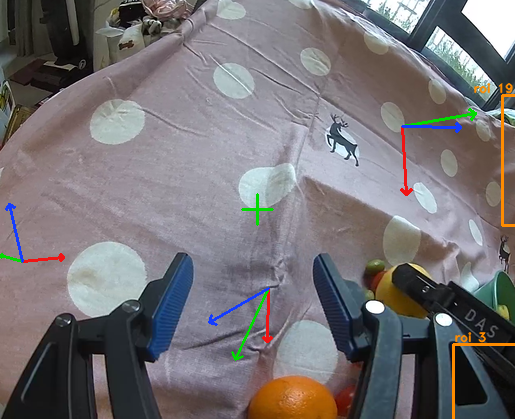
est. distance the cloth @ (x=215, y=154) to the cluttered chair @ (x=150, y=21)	0.423 m
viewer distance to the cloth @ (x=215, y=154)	0.276 m
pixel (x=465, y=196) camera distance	0.444 m
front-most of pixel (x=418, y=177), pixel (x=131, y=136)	Pixel (x=131, y=136)
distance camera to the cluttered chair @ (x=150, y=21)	0.398 m
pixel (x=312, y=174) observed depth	0.271 m
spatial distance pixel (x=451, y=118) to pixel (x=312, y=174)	0.508 m
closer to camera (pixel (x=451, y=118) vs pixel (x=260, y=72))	Pixel (x=260, y=72)
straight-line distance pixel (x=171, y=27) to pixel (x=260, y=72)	0.302 m
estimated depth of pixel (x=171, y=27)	0.438 m
